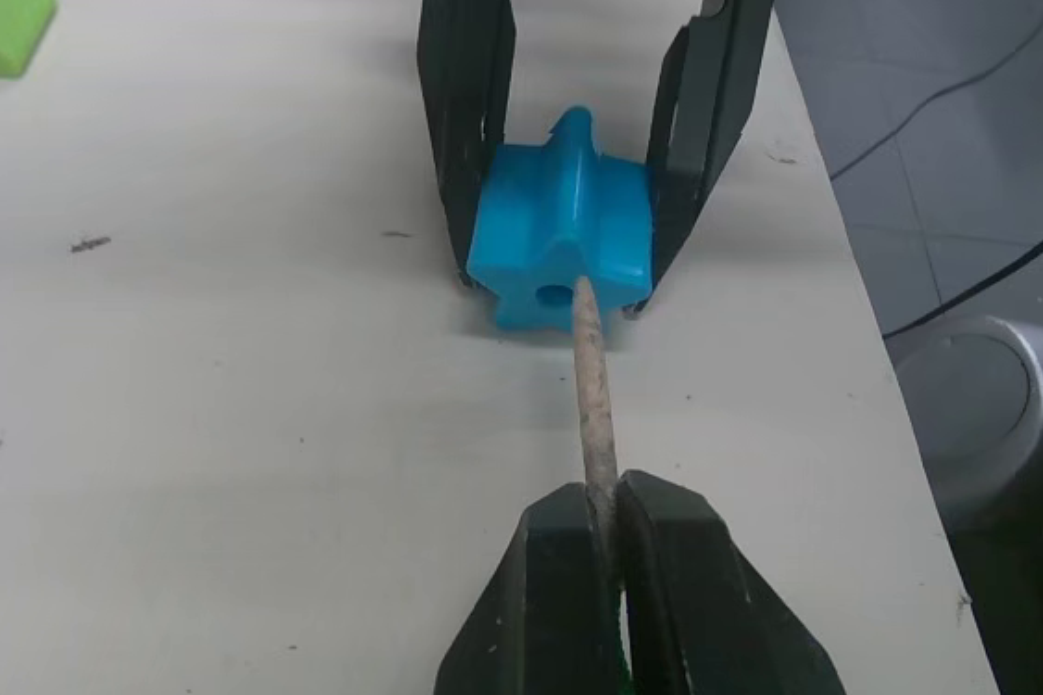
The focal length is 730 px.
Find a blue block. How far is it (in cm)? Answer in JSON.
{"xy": [564, 215], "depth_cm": 12.6}
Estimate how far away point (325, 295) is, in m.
0.15
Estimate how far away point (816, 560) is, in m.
0.13
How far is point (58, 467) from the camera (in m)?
0.12
